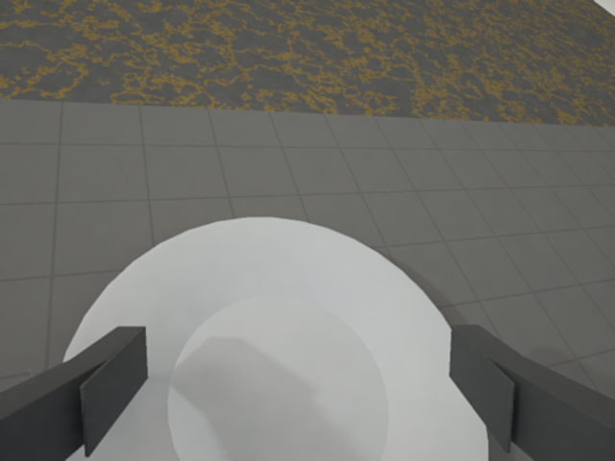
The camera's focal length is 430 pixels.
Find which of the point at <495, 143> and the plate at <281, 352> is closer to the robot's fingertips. plate at <281, 352>
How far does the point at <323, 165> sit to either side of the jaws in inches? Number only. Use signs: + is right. +0.6
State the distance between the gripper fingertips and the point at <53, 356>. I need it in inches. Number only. 3.4
